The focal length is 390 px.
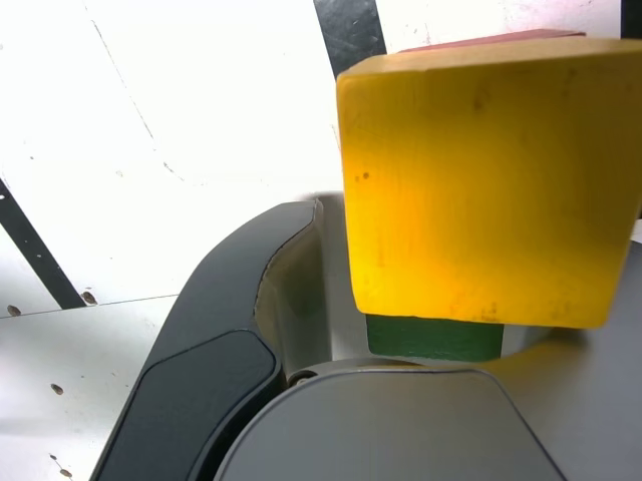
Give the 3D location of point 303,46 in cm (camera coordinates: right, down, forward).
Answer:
(-0.5, -6.4, 12.7)

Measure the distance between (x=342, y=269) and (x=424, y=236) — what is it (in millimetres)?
103

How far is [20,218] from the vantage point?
0.645ft

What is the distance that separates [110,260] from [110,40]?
10.2 centimetres

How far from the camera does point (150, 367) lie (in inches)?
2.75

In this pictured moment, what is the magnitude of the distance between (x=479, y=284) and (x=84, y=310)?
22.3cm

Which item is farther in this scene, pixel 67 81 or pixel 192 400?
pixel 67 81

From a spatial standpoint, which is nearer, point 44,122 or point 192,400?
point 192,400

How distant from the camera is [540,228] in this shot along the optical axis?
0.057m

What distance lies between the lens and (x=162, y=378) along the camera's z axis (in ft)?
0.221

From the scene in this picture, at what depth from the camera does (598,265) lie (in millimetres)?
57

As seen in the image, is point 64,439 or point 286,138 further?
point 64,439

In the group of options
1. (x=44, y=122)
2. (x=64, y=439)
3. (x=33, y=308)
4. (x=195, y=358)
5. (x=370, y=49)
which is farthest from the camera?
(x=64, y=439)

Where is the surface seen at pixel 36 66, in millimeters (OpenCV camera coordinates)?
(-112, -69, 154)

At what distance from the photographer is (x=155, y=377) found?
0.223ft

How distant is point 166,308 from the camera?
201 mm

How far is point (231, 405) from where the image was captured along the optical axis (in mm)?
61

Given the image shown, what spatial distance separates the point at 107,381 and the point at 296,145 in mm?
205

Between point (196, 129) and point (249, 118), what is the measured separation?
23 millimetres

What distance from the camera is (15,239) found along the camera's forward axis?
0.673 ft

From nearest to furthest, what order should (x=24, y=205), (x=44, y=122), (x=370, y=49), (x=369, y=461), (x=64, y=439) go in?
1. (x=369, y=461)
2. (x=370, y=49)
3. (x=44, y=122)
4. (x=24, y=205)
5. (x=64, y=439)

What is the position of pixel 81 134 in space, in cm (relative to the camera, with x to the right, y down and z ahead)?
(-10.0, -4.5, 16.4)

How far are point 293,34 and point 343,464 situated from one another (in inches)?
4.84
